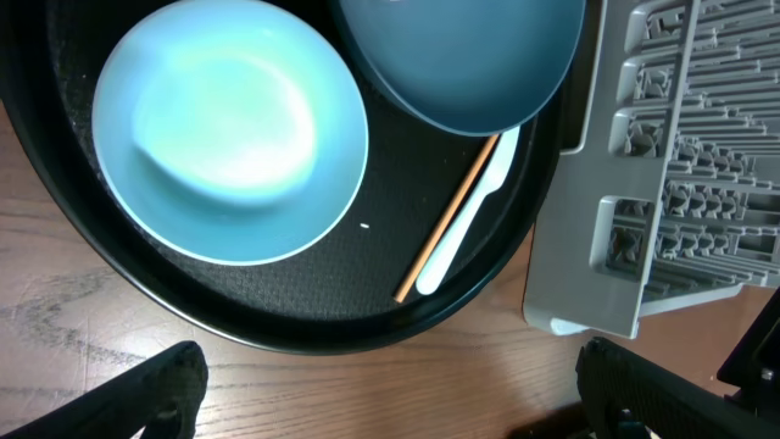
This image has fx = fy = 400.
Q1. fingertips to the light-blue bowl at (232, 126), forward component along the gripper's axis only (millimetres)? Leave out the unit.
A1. 145

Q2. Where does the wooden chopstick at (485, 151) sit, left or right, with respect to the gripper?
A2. right

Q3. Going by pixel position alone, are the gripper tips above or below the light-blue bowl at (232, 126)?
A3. Below.

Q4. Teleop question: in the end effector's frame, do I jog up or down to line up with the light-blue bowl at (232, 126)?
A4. up

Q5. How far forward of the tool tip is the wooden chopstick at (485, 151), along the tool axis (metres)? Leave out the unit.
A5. 0.235

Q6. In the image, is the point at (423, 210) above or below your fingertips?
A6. Above.

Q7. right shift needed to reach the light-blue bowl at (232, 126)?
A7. No.

